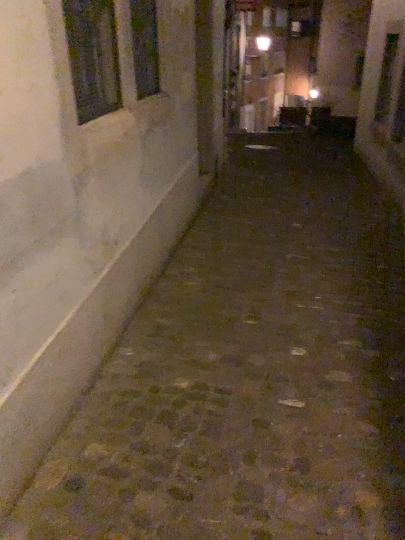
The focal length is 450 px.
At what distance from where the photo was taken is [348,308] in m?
2.67

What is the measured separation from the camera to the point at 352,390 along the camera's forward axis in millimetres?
1962

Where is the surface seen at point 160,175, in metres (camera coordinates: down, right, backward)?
(-0.61, -0.28, -3.07)

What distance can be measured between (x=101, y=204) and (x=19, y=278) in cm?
73

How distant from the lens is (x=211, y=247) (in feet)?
12.0

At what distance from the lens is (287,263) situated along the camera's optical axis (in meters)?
3.33

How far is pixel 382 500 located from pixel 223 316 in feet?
4.32

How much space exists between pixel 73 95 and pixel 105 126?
31cm

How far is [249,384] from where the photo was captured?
6.64ft

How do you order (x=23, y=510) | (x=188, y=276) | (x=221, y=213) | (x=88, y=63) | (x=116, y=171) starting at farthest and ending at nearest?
(x=221, y=213), (x=188, y=276), (x=116, y=171), (x=88, y=63), (x=23, y=510)

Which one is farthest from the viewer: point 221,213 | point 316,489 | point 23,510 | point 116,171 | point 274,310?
point 221,213

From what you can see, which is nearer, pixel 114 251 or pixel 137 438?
pixel 137 438

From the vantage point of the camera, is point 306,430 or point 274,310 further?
point 274,310

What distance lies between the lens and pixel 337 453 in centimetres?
164

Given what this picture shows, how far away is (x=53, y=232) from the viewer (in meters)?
1.57

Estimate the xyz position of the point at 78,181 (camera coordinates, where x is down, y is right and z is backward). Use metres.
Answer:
(-0.33, -0.49, -1.77)

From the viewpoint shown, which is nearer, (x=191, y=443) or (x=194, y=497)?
(x=194, y=497)

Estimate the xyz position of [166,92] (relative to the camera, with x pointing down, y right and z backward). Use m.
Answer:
(-1.22, -0.25, -3.18)

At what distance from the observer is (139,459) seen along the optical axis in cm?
161

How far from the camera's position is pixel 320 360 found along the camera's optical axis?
2176 millimetres

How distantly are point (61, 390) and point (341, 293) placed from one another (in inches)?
73.0

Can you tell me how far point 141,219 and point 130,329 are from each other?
0.65 meters

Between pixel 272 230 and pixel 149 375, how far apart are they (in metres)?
2.35
